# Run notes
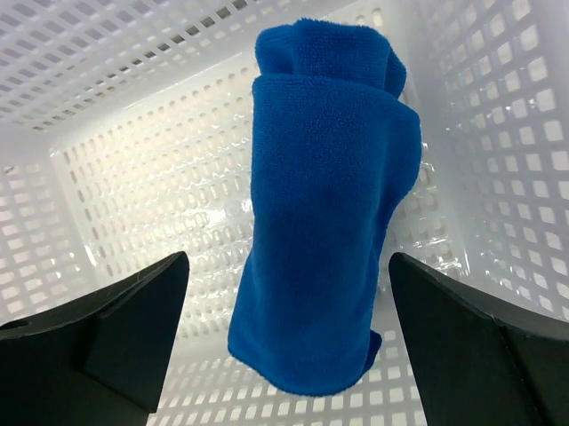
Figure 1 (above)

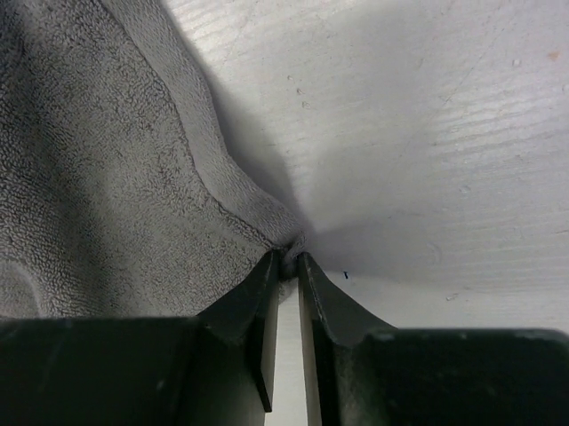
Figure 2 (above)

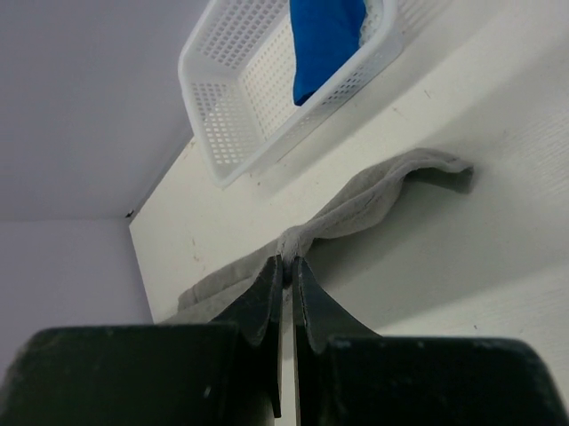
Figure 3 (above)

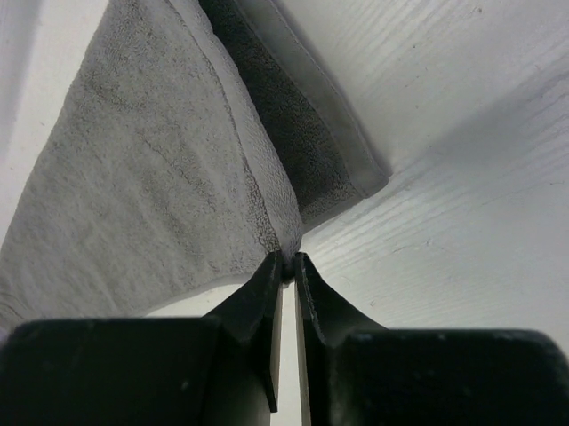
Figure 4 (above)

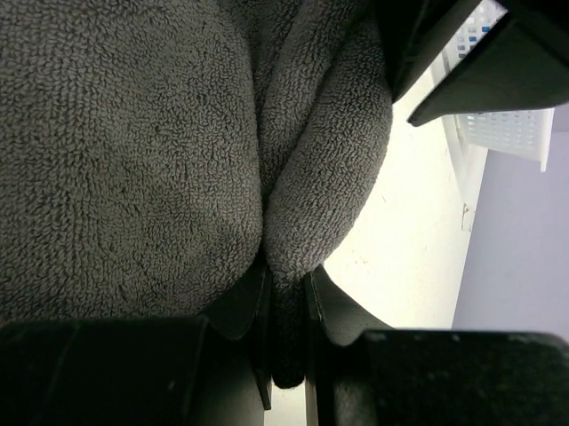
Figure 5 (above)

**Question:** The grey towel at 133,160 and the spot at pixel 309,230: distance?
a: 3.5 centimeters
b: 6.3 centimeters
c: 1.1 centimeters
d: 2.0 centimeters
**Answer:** b

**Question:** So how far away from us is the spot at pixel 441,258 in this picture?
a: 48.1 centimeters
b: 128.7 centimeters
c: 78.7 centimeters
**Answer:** a

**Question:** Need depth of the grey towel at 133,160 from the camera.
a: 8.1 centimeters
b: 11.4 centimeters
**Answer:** b

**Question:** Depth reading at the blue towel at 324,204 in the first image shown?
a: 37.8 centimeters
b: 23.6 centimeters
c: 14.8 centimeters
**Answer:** c

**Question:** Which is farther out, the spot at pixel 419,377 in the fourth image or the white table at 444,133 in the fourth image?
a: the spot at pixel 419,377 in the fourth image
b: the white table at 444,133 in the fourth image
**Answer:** b

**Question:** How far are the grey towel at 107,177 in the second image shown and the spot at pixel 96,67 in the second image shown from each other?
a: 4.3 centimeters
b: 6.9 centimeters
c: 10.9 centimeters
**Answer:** a

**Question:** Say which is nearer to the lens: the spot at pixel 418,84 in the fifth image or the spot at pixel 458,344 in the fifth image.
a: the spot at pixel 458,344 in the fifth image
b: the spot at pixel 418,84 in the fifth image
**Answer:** a

